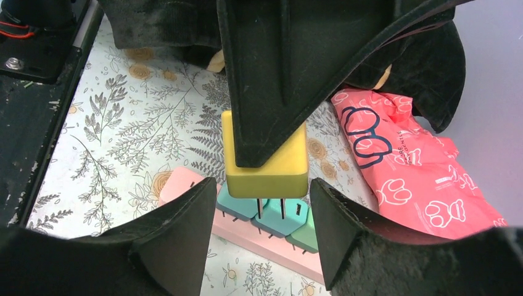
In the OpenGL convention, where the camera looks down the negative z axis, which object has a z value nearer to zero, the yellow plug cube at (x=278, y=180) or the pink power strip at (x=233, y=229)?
The yellow plug cube
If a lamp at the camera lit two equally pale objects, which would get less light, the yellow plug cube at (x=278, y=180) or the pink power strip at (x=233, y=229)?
The pink power strip
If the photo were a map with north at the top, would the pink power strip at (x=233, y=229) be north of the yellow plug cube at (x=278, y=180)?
No
